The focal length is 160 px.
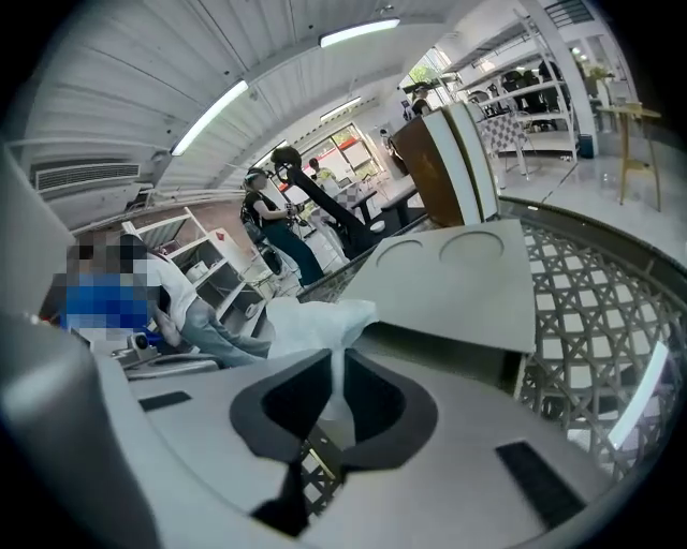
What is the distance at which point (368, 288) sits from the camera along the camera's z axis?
234mm

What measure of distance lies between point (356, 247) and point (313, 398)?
82.6 centimetres

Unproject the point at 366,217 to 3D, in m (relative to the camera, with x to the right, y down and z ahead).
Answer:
(0.202, -0.439, 1.265)

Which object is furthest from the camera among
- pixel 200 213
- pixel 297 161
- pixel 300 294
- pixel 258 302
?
pixel 200 213

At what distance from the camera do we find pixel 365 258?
0.419 meters

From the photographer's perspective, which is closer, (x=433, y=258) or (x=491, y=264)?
(x=491, y=264)

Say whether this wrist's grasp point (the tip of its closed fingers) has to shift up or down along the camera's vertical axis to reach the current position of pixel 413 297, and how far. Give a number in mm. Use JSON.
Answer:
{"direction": "up", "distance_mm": 23}

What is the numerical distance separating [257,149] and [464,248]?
4.422 meters

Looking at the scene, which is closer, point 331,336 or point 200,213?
point 331,336

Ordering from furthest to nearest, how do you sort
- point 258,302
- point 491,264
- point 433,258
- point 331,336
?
point 258,302 → point 433,258 → point 491,264 → point 331,336

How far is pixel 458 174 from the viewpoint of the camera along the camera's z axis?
0.204 metres

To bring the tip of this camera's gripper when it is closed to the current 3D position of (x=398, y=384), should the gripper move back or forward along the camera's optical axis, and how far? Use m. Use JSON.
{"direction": "back", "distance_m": 0.039}

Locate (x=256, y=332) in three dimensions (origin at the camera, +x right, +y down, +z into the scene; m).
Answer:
(-1.140, 0.824, 1.943)

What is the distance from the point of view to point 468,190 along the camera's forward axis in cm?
21.6

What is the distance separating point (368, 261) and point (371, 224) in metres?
0.925

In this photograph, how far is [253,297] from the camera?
7.724 ft

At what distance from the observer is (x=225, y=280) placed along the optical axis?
7.237 feet

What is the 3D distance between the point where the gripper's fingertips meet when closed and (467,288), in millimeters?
139

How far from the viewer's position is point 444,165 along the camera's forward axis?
0.200m

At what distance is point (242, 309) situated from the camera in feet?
7.764

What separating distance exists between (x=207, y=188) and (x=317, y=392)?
195.41 inches

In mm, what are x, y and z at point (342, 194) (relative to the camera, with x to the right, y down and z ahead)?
(14, -741, 1477)

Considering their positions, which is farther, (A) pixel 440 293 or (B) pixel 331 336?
(A) pixel 440 293

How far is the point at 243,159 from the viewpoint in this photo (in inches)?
117.58

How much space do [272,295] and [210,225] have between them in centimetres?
217.1

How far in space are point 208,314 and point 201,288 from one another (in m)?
1.653

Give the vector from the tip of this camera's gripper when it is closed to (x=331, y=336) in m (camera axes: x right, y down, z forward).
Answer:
(0.000, -0.008, 0.001)
